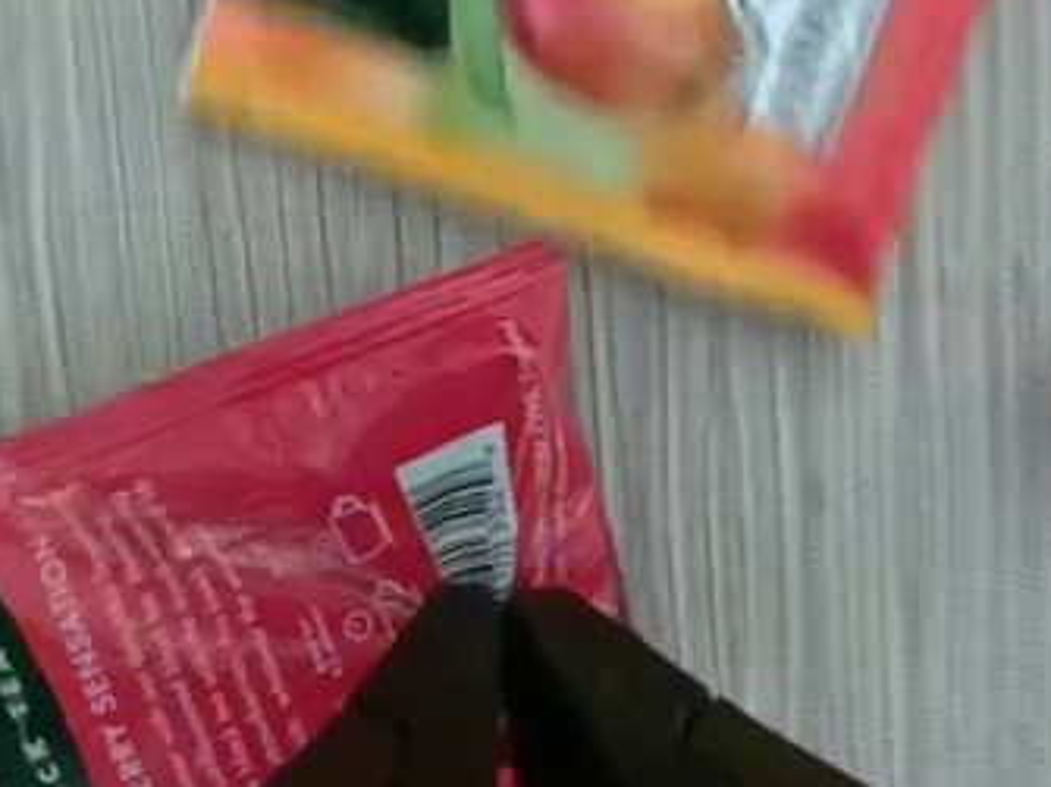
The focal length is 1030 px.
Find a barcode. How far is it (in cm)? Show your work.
Location: (459, 478)
Endpoints: (425, 538), (512, 503)
Apparent size = sqrt((512 - 425)^2 + (538 - 503)^2) = 94 px
Physical size: about 1.0 cm
Depth = focal length * physical size / apparent size = 1030 * 1.0 / 94 = 11.0 cm
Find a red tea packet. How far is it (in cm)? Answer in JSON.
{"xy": [174, 559], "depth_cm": 10.9}
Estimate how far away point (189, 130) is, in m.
0.110
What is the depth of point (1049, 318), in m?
0.118
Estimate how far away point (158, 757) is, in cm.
11.1
